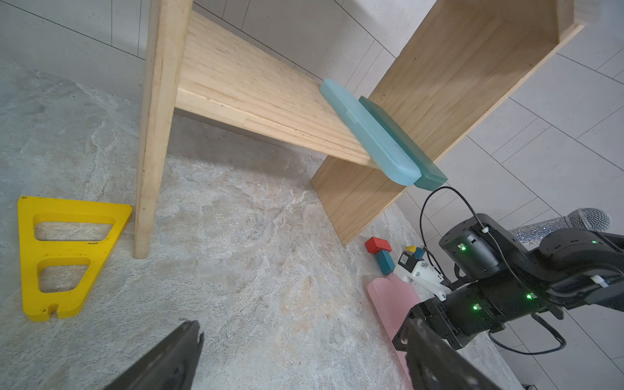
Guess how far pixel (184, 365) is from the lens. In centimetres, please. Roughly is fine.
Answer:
Approx. 8 cm.
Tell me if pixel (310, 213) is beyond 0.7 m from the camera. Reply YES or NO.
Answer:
NO.
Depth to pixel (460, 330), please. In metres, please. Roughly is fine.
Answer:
Approx. 0.32 m.
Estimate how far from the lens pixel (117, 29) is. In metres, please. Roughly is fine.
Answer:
Approx. 0.37 m.
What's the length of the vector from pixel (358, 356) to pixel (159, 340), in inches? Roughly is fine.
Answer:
Approx. 11 in.
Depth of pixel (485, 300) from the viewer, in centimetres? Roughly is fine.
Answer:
Approx. 29 cm.
